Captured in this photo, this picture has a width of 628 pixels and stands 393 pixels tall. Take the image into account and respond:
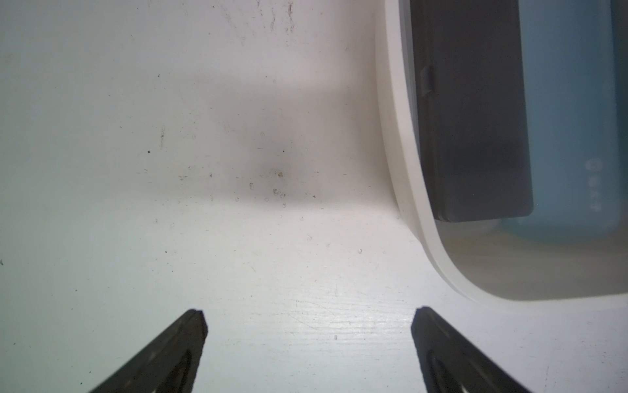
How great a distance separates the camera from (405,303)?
0.203 m

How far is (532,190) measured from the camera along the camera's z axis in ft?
0.531

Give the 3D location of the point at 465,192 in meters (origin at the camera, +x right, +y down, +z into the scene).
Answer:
(0.112, -0.001, 0.159)

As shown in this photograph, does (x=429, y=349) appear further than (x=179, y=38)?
No

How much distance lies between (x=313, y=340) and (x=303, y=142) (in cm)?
16.8

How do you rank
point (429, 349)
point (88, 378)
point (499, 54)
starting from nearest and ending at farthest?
1. point (429, 349)
2. point (499, 54)
3. point (88, 378)

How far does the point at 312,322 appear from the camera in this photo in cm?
19.9

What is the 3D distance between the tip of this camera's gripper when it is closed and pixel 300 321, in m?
0.119

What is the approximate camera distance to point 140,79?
0.194m

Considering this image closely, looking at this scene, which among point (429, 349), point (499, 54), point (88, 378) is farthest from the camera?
point (88, 378)

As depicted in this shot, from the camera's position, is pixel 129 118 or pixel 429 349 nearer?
pixel 429 349

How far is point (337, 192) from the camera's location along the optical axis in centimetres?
20.1

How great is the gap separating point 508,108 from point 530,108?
0.031m

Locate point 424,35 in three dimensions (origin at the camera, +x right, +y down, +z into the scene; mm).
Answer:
(84, -110, 163)

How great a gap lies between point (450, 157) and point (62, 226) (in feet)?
1.056

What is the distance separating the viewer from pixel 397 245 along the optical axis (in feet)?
0.667

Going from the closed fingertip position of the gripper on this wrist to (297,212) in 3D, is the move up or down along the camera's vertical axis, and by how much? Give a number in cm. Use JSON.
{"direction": "up", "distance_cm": 3.5}

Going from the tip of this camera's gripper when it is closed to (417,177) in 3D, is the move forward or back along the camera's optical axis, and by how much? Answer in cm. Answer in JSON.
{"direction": "forward", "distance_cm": 2.9}

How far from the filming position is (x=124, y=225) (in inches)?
7.57

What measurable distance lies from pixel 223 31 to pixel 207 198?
0.141 metres

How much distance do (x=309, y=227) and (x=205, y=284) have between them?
103 mm

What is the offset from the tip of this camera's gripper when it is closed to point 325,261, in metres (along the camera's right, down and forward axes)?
(0.013, 0.007, 0.105)

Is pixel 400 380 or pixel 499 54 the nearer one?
pixel 499 54

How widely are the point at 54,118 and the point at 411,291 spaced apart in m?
0.348

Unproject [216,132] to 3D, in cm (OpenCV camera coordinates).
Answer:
(-8.5, -5.1, 19.6)

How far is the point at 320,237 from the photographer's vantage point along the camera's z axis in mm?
200

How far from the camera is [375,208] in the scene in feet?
0.665
